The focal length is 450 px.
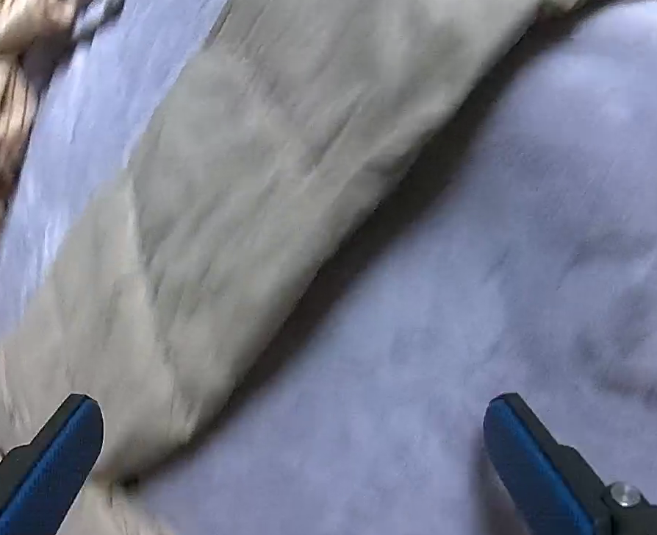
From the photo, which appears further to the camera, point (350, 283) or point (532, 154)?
point (350, 283)

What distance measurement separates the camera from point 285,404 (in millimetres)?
164

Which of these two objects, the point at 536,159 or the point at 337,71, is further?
the point at 337,71

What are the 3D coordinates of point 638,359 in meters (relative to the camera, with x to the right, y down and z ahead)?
(0.078, 0.023, 0.092)

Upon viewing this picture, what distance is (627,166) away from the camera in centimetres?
9.4

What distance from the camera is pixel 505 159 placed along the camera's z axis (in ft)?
0.392

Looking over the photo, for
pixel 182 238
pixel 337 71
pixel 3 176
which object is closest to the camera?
pixel 337 71

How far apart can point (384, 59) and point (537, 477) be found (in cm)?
12.4

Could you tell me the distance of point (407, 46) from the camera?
128mm

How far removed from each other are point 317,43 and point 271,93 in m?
0.026

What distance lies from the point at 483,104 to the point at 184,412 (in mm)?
159

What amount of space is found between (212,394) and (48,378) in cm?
14.6

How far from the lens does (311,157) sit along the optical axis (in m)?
0.142

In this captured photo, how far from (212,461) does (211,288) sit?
0.079m

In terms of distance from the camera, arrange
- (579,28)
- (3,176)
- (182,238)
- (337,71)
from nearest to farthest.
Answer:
1. (579,28)
2. (337,71)
3. (182,238)
4. (3,176)

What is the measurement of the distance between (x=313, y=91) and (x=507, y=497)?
0.479 ft

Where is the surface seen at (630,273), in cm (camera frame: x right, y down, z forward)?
(7.6, 0.1, 9.6)

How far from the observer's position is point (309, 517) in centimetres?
14.9

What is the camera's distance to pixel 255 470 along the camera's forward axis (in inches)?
6.57

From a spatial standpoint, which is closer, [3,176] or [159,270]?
[159,270]

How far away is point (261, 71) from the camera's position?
0.556ft

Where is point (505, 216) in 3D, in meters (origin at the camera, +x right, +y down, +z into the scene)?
(0.050, -0.014, 0.120)

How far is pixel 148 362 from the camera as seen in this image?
187mm
